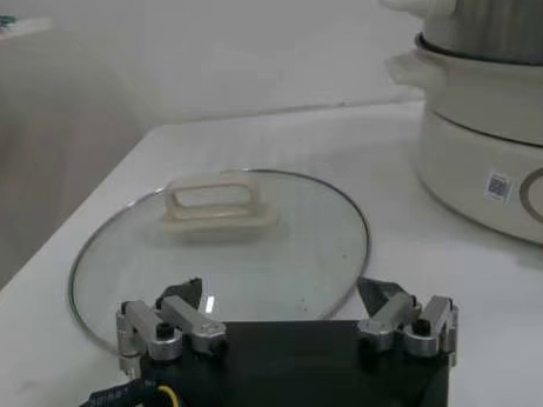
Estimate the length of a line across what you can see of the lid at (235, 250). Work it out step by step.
Physical size ≈ 28.0 cm
Endpoints: (71, 278), (366, 229)
Size in pixels = sqrt((366 - 71)^2 + (278 - 229)^2) = 299 px
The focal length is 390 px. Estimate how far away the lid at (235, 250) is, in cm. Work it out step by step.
Distance from the camera = focal length * physical size / size in pixels = 390 * 28.0 / 299 = 36.5 cm
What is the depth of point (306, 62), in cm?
65.6
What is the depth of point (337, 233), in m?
0.366
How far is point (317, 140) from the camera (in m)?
0.574
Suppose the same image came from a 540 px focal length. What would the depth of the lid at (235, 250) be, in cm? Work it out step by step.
Distance from the camera = focal length * physical size / size in pixels = 540 * 28.0 / 299 = 50.6 cm
